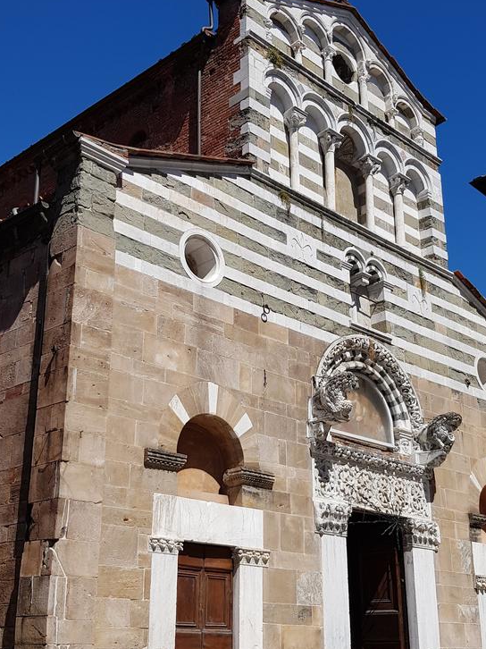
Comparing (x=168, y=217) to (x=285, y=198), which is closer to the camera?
(x=168, y=217)

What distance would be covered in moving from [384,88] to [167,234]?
9.06 m

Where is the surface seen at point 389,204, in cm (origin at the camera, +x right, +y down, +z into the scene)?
(309, -253, 1839)

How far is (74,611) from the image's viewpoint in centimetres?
981

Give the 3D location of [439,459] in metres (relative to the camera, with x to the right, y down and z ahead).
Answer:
(3.55, 2.45, 15.75)

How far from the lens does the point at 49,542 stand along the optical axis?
9.94 meters

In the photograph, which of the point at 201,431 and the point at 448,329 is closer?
the point at 201,431

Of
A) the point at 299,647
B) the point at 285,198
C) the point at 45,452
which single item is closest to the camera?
the point at 45,452

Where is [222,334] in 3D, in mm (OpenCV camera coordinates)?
(-310, 151, 12908)

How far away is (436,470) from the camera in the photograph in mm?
16054

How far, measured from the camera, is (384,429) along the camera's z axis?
620 inches

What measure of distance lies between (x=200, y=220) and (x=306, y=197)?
2.99 metres

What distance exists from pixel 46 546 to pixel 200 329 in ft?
13.0

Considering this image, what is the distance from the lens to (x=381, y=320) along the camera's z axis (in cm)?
1644

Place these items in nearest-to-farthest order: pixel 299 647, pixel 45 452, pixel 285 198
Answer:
1. pixel 45 452
2. pixel 299 647
3. pixel 285 198

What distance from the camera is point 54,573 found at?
32.1 ft

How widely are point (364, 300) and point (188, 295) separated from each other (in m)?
4.74

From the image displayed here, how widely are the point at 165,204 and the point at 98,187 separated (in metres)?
1.26

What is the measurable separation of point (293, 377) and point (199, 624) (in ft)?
13.6

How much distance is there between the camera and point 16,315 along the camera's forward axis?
12116 millimetres

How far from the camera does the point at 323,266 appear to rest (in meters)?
15.5

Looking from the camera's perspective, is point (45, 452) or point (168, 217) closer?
point (45, 452)

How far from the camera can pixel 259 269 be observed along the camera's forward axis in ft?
46.1
